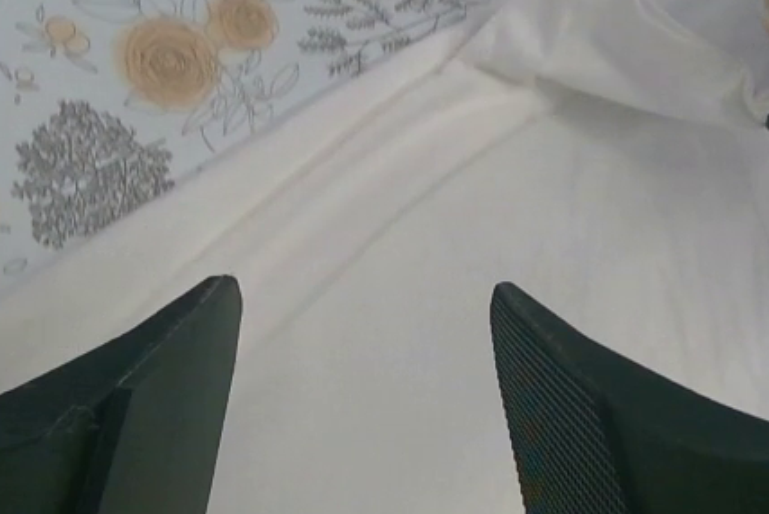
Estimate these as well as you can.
Q: How far off are the gripper fingertips from the white cloth at pixel (622, 184)? Answer in m.
A: 0.29 metres
